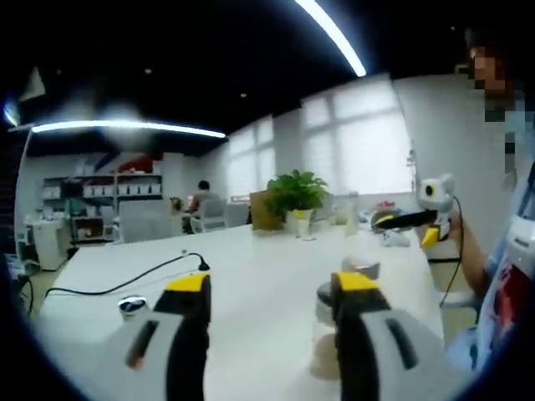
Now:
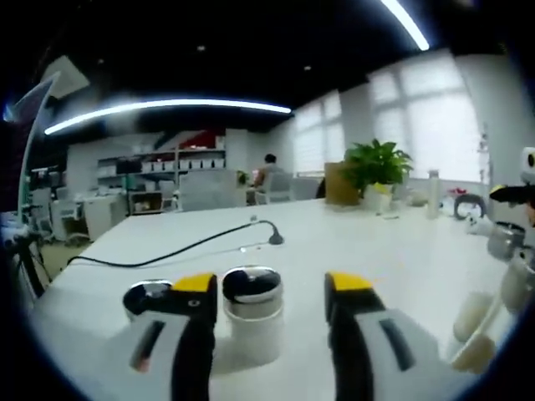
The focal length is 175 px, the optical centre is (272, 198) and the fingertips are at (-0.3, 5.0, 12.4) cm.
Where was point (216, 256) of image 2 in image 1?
[161, 282]
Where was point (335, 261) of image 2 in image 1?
[257, 282]
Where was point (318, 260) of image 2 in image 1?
[243, 282]
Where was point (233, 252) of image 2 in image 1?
[173, 279]
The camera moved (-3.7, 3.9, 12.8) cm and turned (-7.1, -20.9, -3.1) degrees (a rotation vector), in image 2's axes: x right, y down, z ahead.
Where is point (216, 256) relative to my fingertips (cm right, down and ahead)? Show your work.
In image 1: (161, 282)
Lens distortion: too large to triangulate
Estimated depth ≈ 34.6 cm
Right of the camera ≈ -12.0 cm
Down from the camera ≈ 12.6 cm
Offset = (right, down, depth) - fingertips = (-12.0, 12.6, 34.6) - (-0.3, 5.0, 12.4) = (-11.7, 7.6, 22.2) cm
Between the fingers? no
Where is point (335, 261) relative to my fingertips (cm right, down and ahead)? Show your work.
In image 1: (257, 282)
Lens distortion: too large to triangulate
Estimated depth ≈ 31.3 cm
Right of the camera ≈ 12.5 cm
Down from the camera ≈ 12.4 cm
Offset = (right, down, depth) - fingertips = (12.5, 12.4, 31.3) - (-0.3, 5.0, 12.4) = (12.8, 7.4, 18.9) cm
Between the fingers? no
